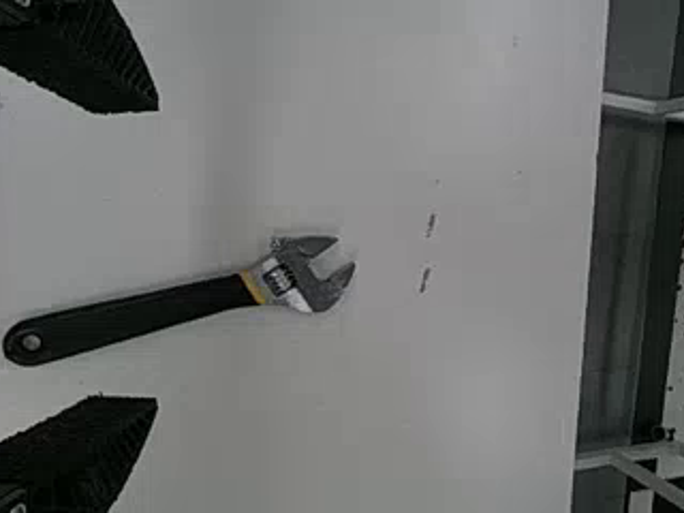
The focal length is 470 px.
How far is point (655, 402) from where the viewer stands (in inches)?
57.56

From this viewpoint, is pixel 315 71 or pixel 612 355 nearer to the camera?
pixel 315 71

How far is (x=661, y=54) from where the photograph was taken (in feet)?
4.252

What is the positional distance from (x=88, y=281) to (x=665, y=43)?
5.245 feet

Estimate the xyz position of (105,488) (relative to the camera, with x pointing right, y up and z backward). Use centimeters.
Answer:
(-7.0, -6.9, -13.5)

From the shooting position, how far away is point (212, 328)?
273 millimetres

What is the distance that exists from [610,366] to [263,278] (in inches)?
56.51

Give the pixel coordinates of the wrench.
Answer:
(146, 315)

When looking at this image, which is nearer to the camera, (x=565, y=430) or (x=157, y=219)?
(x=157, y=219)

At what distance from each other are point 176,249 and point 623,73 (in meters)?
1.408

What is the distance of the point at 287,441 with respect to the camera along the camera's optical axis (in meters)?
0.296

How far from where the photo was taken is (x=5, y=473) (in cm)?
10.8

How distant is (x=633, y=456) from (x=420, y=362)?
1.411 m

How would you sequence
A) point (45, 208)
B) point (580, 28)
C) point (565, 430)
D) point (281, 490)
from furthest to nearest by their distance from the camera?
point (565, 430) > point (580, 28) > point (281, 490) > point (45, 208)

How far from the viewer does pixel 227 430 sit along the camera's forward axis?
28.3 cm

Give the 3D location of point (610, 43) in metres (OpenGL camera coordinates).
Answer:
(0.715, 0.568, -1.236)

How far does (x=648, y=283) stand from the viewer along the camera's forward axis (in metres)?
1.396

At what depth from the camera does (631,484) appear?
4.899ft
